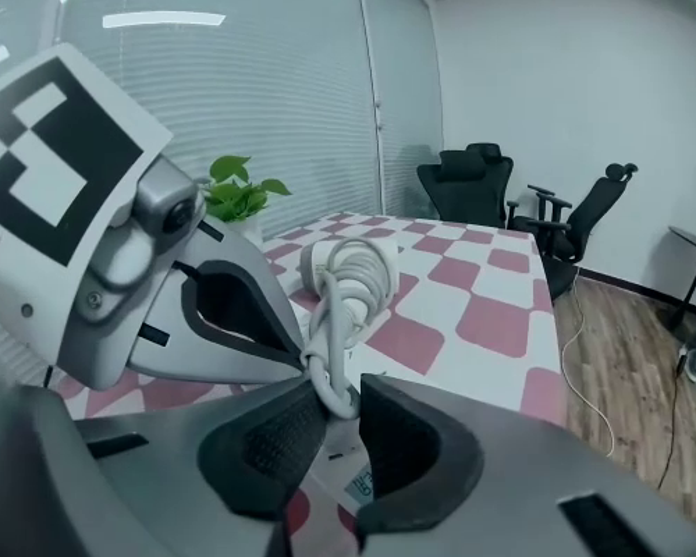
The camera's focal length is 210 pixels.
**Tell me the distance from the viewpoint to the point at (503,273). In mm, please. Leave out the unit.**
278

**Which sits in front relative to the camera, the point at (529,255) or the point at (455,311)?**
point at (455,311)

**How far is the point at (326,126) from where the picture was taken? In mm, please. Leave out the unit.**
667

**Camera distance of the point at (408,88)? In mm, please. Leave out the unit.**
1006

**Looking at this photo, what's the depth of the point at (532,149)? In mm, please. Leave out the unit.**
1328

**Estimate depth: the point at (286,95). In mm, please. Leave out the unit.**
514

